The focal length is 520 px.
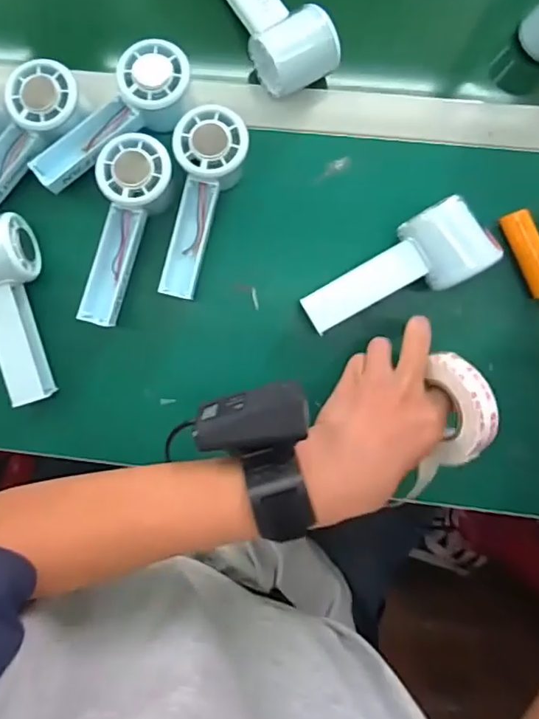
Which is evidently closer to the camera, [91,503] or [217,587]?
[91,503]

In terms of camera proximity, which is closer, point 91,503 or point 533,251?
point 91,503

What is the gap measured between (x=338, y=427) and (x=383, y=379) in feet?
0.172

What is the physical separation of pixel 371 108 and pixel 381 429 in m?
0.278

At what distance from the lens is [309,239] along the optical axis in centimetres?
44.2

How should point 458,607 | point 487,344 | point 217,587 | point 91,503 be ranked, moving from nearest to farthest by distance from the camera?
1. point 91,503
2. point 217,587
3. point 487,344
4. point 458,607

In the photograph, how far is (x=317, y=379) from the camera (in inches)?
18.07

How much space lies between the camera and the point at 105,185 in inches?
14.55

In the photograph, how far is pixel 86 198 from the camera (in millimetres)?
422

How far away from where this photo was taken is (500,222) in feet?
1.422

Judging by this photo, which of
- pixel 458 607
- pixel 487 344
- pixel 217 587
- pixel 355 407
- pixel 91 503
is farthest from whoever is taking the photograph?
pixel 458 607

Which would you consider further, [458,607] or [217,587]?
[458,607]

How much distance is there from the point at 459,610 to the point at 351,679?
692 millimetres

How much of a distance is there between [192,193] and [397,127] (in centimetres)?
19.1

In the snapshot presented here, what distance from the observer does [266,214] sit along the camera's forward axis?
0.430 meters

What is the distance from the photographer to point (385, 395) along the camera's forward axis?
37.0 cm

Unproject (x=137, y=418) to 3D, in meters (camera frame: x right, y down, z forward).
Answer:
(-0.112, 0.043, 0.443)

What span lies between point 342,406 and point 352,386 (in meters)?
0.021

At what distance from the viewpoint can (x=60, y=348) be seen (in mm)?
438

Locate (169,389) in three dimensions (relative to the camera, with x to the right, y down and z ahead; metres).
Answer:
(-0.085, 0.019, 0.440)

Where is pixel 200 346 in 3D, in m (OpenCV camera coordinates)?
(-0.059, -0.016, 0.439)

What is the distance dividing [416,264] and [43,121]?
0.315 metres

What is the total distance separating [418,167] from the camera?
1.430 ft
